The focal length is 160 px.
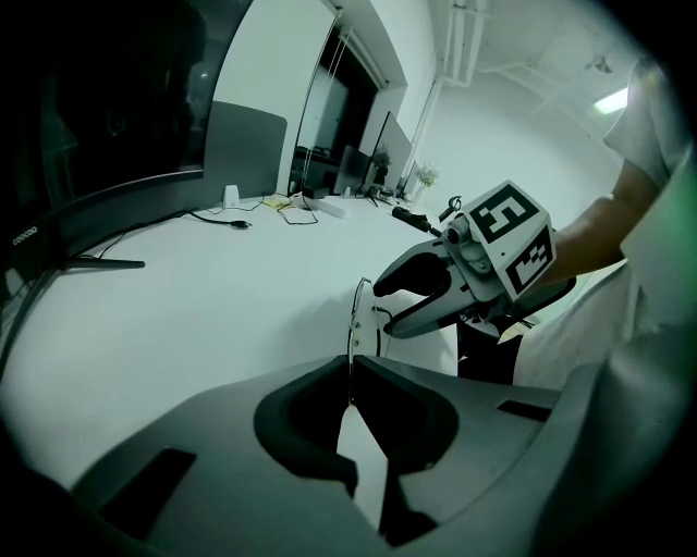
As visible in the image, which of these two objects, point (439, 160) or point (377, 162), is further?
point (439, 160)

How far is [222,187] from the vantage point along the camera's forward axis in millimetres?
325

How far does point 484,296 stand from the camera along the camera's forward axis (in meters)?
0.127

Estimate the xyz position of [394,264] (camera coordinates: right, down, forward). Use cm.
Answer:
(6.3, -2.0, 22.8)

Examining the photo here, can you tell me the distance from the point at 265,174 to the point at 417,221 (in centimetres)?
69.0

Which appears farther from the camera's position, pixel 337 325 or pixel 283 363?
pixel 337 325

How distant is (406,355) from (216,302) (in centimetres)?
25.1

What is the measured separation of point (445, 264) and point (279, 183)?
84.2 centimetres

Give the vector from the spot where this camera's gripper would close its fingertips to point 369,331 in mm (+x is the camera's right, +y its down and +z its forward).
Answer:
(18, 17, 102)

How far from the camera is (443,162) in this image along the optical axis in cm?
201.1

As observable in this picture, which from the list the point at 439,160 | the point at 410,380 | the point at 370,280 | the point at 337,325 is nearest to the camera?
the point at 410,380

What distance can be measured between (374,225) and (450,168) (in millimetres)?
2535

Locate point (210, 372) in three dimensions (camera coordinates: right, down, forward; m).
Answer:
(-0.132, 0.089, 0.115)

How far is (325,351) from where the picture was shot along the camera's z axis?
17.5 cm

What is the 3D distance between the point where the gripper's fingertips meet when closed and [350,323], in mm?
104

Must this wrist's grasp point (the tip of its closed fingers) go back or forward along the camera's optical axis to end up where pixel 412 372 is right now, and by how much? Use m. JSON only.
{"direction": "back", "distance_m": 0.032}

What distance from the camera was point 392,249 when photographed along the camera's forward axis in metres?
0.447

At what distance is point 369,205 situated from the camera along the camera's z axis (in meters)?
0.878

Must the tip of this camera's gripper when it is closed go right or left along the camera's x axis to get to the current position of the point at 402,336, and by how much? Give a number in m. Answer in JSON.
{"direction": "right", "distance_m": 0.050}

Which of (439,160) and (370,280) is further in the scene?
(439,160)

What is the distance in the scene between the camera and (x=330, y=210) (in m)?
0.528

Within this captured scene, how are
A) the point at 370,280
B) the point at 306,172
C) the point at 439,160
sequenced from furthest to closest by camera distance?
the point at 439,160, the point at 306,172, the point at 370,280

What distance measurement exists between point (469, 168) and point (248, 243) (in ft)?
9.990

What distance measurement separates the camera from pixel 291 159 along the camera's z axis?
68.8cm

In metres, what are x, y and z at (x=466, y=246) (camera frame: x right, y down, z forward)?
(0.124, -0.035, 0.152)

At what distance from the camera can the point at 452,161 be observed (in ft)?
6.408

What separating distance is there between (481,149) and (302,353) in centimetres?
324.8
